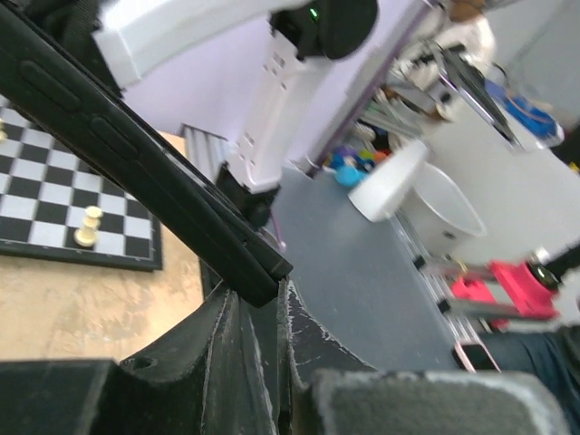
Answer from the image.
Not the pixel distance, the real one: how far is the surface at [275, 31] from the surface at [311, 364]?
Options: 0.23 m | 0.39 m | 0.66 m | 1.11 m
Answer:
0.39 m
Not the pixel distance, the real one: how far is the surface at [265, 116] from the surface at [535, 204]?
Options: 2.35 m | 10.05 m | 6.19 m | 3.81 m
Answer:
2.35 m
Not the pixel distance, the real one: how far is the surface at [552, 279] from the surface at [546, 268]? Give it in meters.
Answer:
0.03 m.
